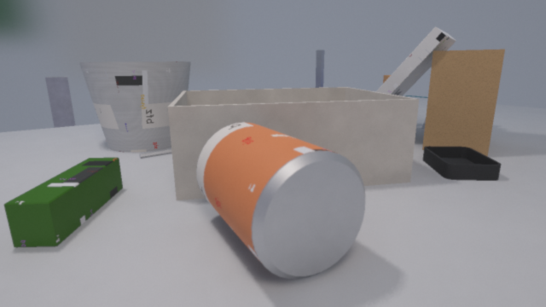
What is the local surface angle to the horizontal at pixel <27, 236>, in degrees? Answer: 90 deg
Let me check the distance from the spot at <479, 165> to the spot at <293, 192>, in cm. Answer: 26 centimetres
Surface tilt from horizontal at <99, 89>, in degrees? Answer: 80 deg
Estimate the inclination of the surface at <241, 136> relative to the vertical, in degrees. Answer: 67 deg
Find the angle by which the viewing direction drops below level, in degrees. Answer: 15 deg
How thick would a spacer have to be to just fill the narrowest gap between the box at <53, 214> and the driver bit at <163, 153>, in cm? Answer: 11 centimetres
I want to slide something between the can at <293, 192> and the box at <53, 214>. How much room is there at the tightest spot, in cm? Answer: 9 centimetres
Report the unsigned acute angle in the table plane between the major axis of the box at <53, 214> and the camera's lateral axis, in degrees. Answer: 88 deg
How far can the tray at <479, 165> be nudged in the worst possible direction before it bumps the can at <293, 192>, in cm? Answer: 18 centimetres
